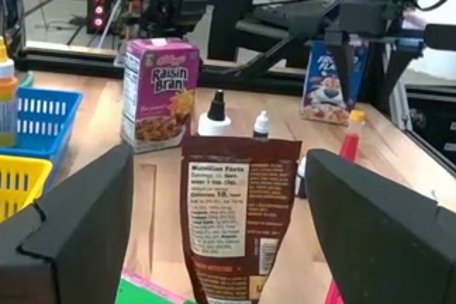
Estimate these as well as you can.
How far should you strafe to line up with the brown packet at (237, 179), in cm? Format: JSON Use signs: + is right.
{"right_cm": 2.6}
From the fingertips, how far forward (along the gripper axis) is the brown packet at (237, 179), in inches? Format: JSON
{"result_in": 6.2}
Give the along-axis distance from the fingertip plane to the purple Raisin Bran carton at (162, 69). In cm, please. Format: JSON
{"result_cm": 41.6}
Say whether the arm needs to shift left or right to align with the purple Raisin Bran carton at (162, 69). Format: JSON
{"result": "left"}
